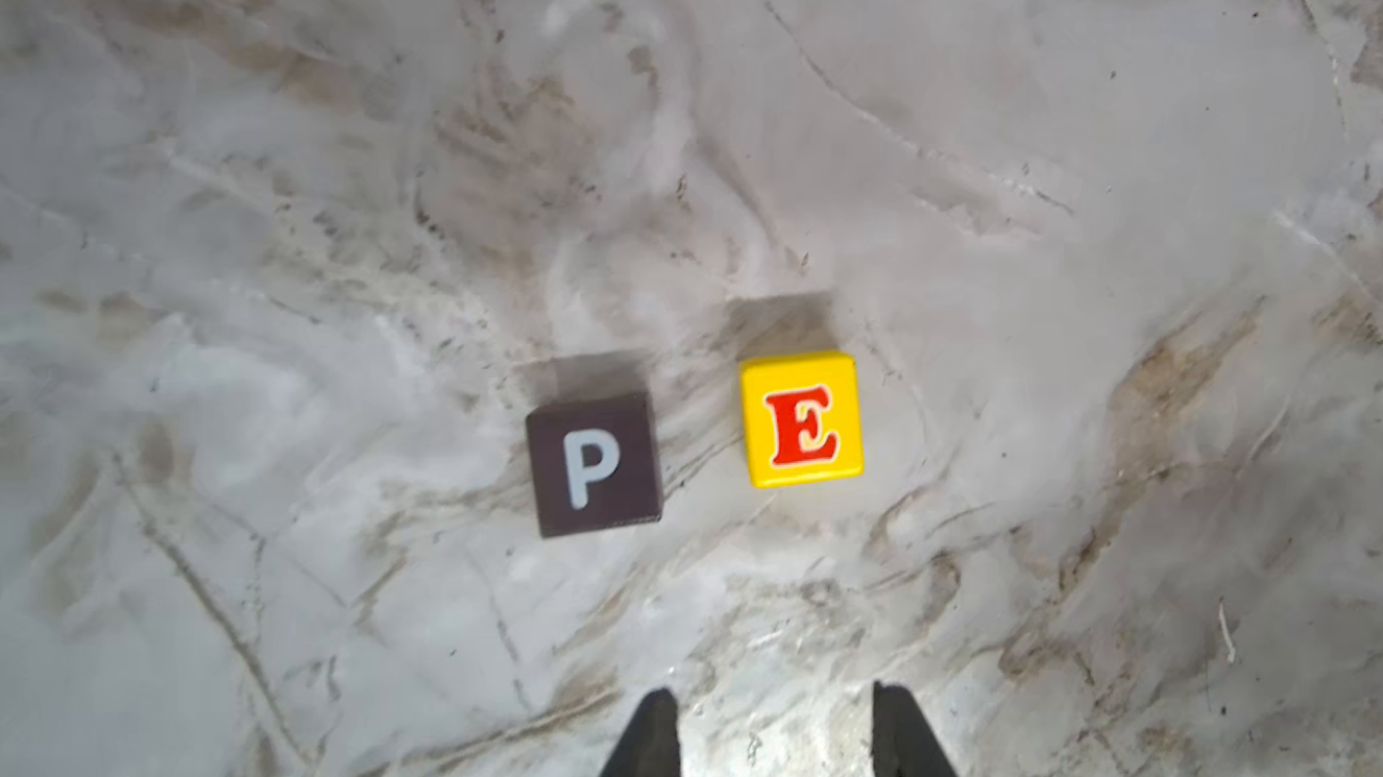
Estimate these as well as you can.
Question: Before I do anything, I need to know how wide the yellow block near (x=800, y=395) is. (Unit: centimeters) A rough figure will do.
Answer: 3

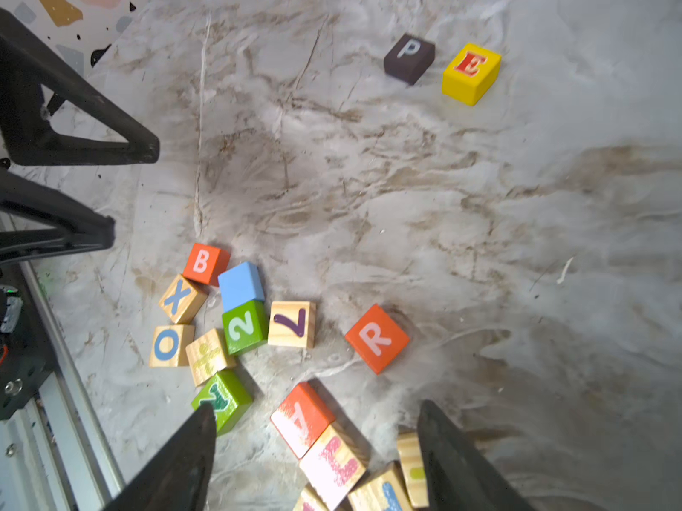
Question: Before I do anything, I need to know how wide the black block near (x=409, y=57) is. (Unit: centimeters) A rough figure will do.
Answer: 3

